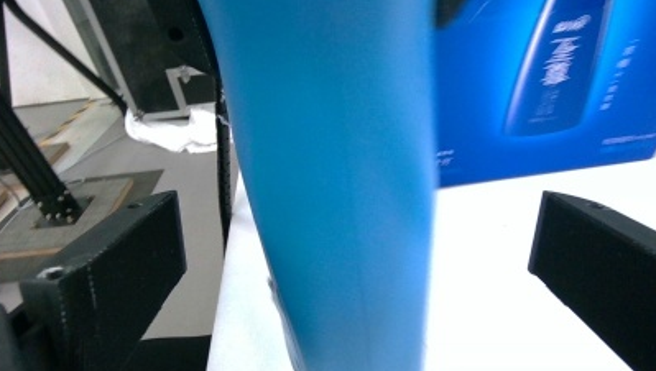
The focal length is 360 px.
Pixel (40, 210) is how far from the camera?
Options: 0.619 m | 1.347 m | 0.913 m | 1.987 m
1.347 m
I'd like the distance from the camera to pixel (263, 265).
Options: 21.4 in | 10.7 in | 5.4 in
10.7 in
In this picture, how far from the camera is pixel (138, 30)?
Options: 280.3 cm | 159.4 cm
159.4 cm
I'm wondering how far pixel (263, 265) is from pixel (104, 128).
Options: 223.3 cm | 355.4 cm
223.3 cm
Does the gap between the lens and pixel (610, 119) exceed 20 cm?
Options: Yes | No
Yes
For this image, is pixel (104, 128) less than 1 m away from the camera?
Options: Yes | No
No
